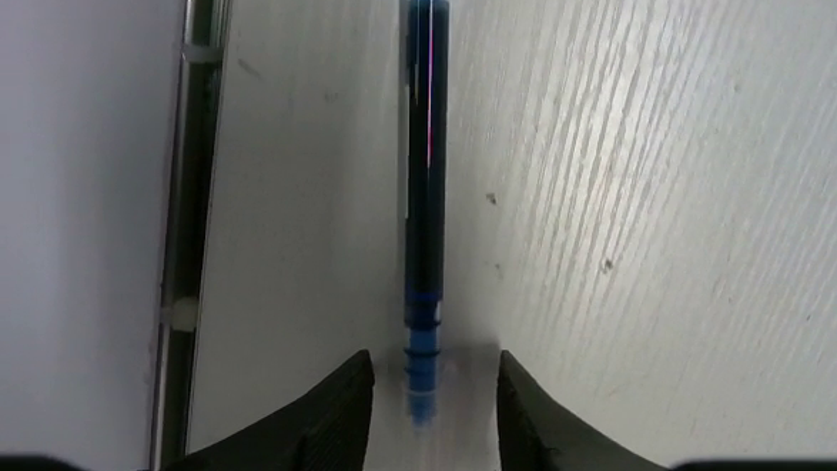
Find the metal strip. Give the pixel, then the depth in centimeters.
(193, 164), 13.3 cm
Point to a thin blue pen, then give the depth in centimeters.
(424, 164), 13.2 cm
